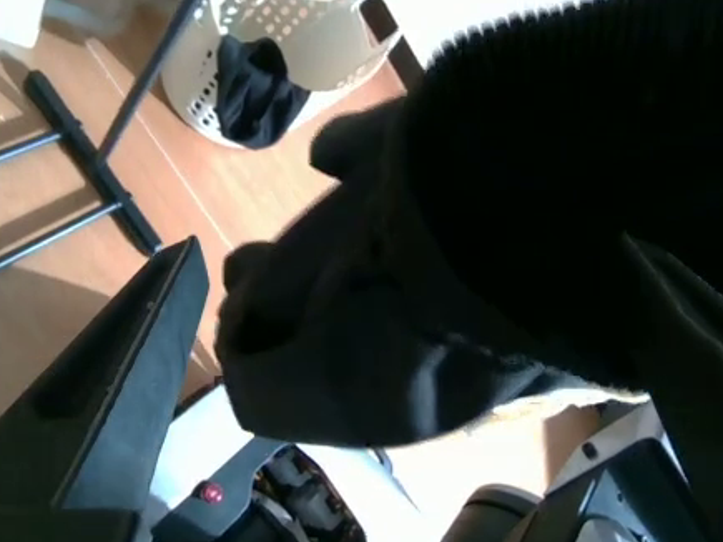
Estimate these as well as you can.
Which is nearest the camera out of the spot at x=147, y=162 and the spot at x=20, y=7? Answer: the spot at x=20, y=7
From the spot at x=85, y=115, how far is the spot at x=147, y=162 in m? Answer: about 0.141m
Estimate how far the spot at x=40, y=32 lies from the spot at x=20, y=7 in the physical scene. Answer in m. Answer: about 0.138m
